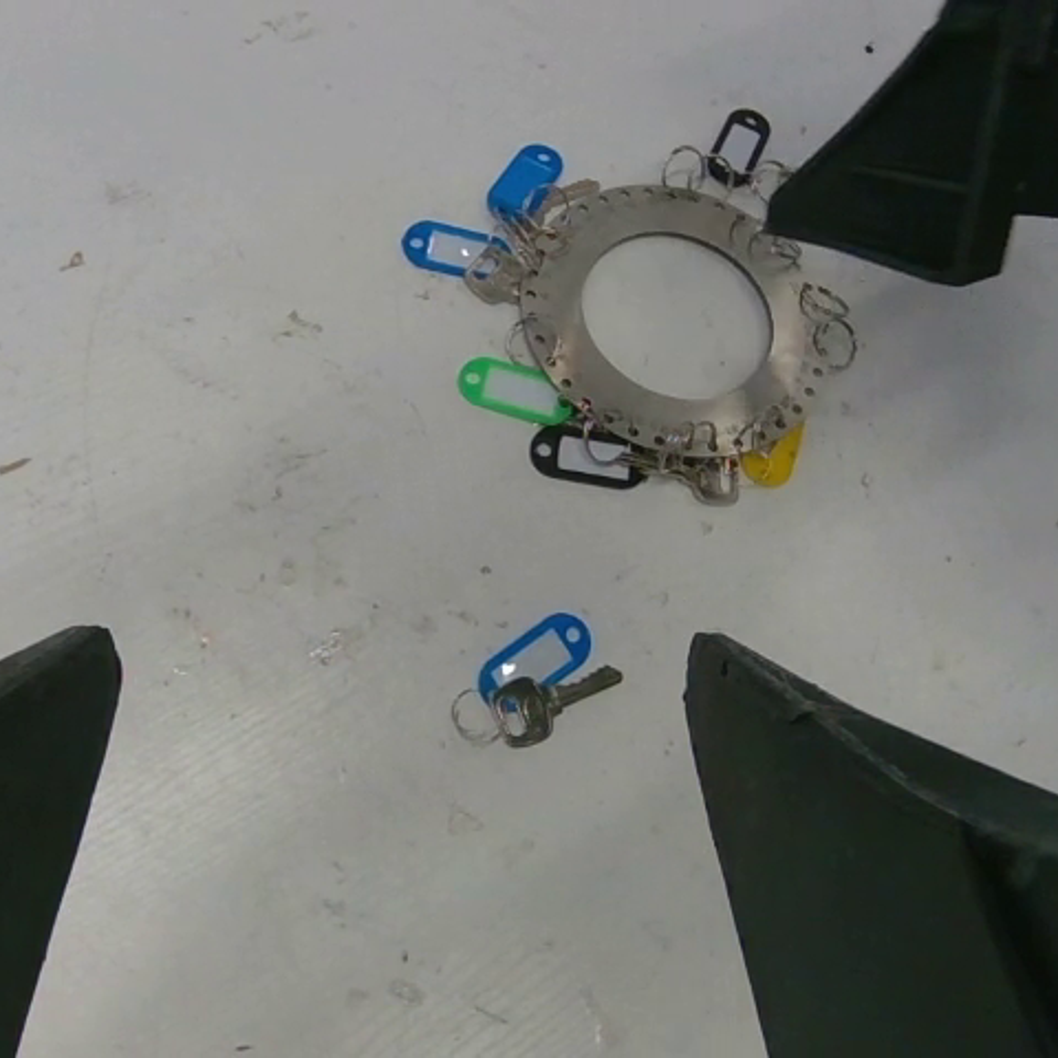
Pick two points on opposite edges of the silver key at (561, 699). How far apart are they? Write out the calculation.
Real size: about 4.3 cm
Opposite edges: (518, 714), (620, 680)
Size in the image = sqrt((620 - 518)^2 + (714 - 680)^2) = 108 px
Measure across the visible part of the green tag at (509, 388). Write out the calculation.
Real size: about 4.8 cm
Opposite edges: (459, 373), (569, 407)
Size in the image = sqrt((569 - 459)^2 + (407 - 373)^2) = 115 px
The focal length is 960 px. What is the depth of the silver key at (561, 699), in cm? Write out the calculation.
Depth = focal length * real size / size in the image = 960 * 4.3 / 108 = 38.2 cm
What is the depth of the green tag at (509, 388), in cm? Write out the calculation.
Depth = focal length * real size / size in the image = 960 * 4.8 / 115 = 40.1 cm
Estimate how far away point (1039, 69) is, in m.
0.23
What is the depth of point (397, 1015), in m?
0.32
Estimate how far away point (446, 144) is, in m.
0.43
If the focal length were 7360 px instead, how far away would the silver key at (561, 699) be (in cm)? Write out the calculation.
Depth = focal length * real size / size in the image = 7360 * 4.3 / 108 = 293.0 cm
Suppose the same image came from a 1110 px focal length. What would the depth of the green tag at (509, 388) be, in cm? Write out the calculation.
Depth = focal length * real size / size in the image = 1110 * 4.8 / 115 = 46.3 cm
